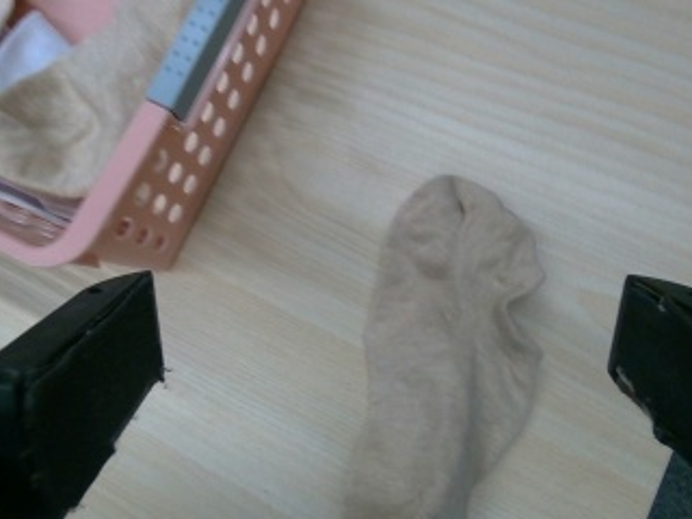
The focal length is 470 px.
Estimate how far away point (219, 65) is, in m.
0.192
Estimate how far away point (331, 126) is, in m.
0.236
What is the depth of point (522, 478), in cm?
19.8
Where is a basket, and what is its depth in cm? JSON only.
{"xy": [158, 171], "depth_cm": 18.6}
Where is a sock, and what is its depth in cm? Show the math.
Position in the image: (453, 347)
Endpoints: (364, 342), (538, 363)
Size in pixels = √((538 - 364)² + (363 - 342)²) = 175 px
Actual size ≈ 7.7 cm
Distance from the camera = focal length · actual size / size in pixels = 470 · 7.7 / 175 = 20.7 cm
